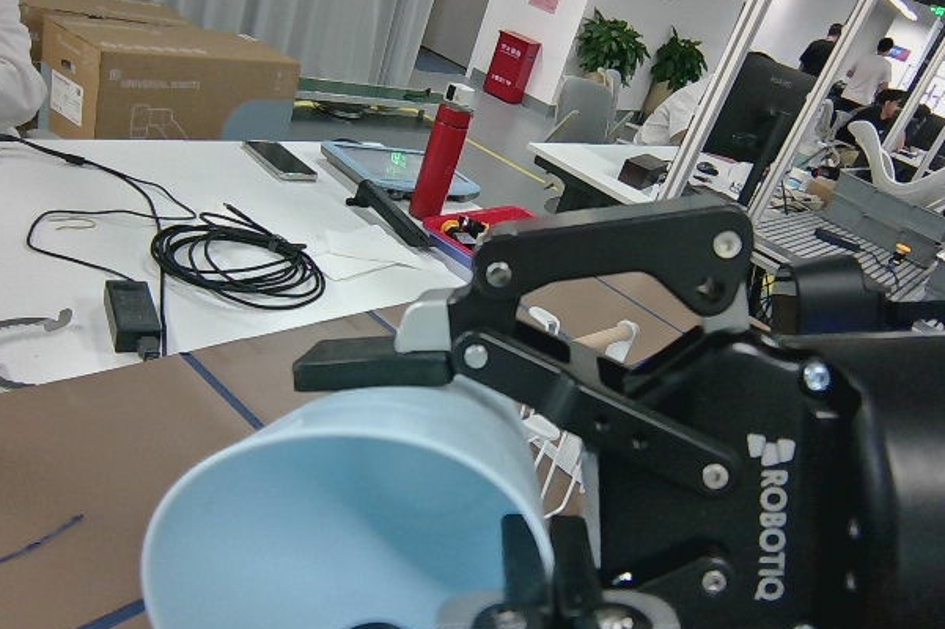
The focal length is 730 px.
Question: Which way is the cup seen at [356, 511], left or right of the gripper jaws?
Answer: left

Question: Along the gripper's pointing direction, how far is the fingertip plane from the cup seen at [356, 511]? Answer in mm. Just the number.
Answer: 39

